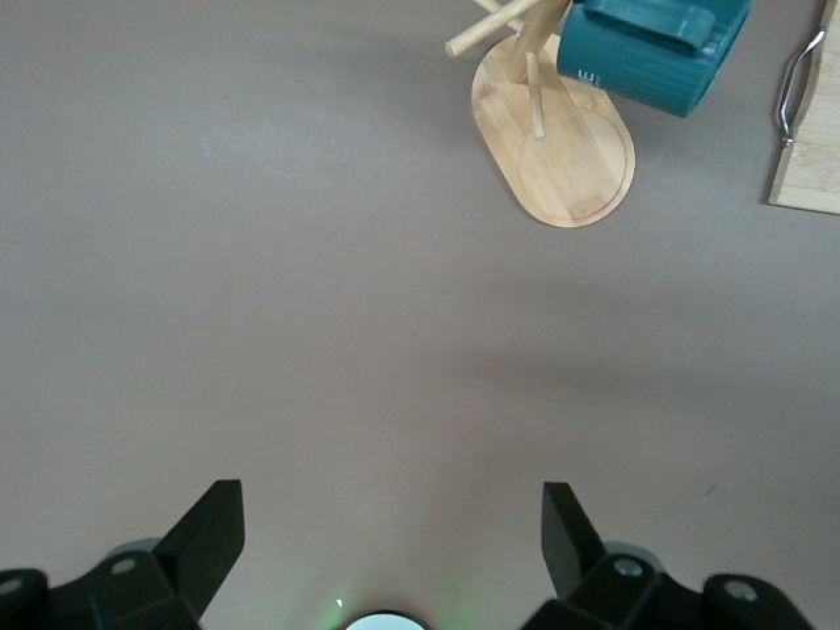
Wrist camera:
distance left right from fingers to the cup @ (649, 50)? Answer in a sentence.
Seen from the wrist camera, the cup @ (649, 50) is offset from the fingertips by 15 cm right.

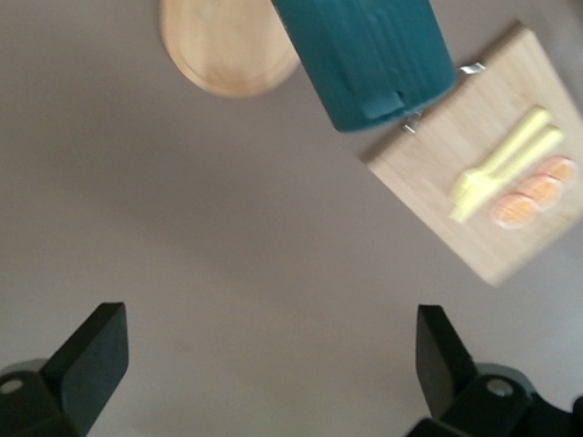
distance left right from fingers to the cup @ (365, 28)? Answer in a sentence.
Seen from the wrist camera, the cup @ (365, 28) is offset from the fingertips by 4 cm right.

